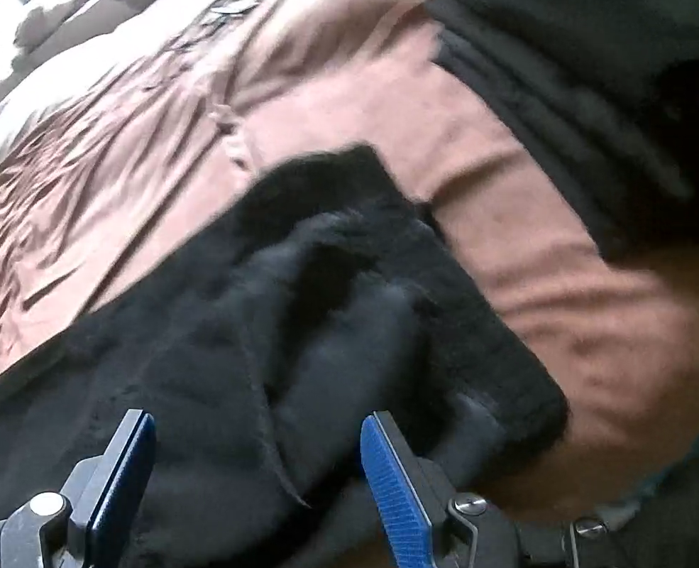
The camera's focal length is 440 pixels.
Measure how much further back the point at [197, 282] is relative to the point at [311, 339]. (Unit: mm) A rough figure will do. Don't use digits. seventy-five millimetres
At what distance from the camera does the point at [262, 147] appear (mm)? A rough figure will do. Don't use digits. four hundred forty-seven millimetres
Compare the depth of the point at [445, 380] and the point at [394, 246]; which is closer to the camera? the point at [445, 380]
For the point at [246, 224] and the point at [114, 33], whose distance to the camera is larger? the point at [114, 33]
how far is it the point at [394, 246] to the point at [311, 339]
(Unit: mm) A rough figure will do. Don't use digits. seventy-one millimetres
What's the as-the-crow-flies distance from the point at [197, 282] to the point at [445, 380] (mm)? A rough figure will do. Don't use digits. one hundred ninety-nine millimetres
